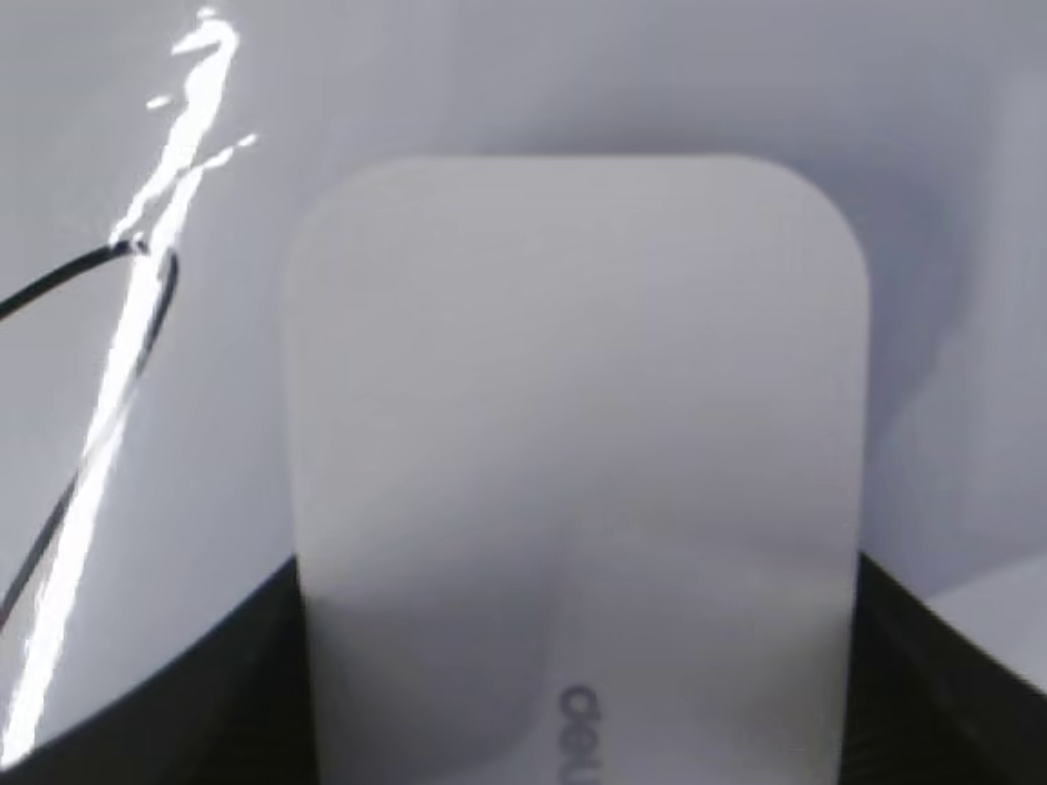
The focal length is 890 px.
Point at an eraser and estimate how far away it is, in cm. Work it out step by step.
Pixel: (577, 455)
Endpoints: (295, 514), (858, 514)
Apparent size = 858 - 295 = 563 px
Physical size ≈ 6.1 cm
Depth = focal length × physical size / apparent size = 890 × 6.1 / 563 = 9.6 cm
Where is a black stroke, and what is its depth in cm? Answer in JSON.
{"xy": [77, 271], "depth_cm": 14.5}
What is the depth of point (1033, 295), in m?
0.121
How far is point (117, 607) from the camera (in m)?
0.164
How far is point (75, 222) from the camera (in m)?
0.142
